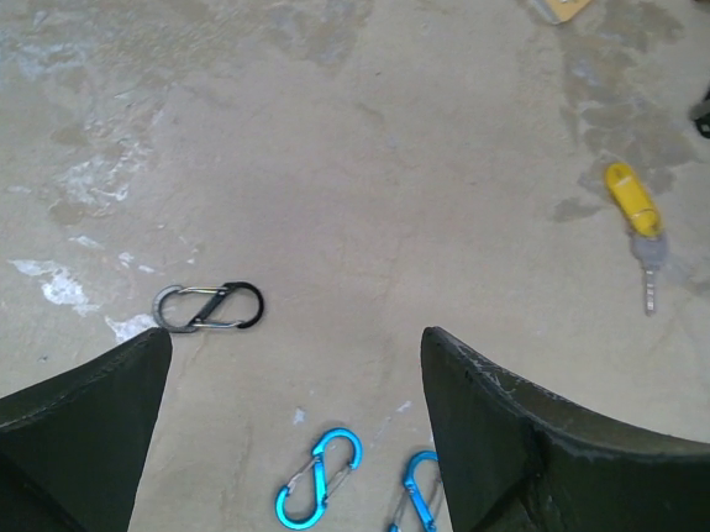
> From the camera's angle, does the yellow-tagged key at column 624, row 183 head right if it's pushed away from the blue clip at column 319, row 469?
yes
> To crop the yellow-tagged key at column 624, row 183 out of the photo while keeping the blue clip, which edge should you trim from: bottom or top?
top
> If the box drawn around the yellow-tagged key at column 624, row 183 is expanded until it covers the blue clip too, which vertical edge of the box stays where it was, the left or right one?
right
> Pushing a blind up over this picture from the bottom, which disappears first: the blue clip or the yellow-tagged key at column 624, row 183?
the blue clip
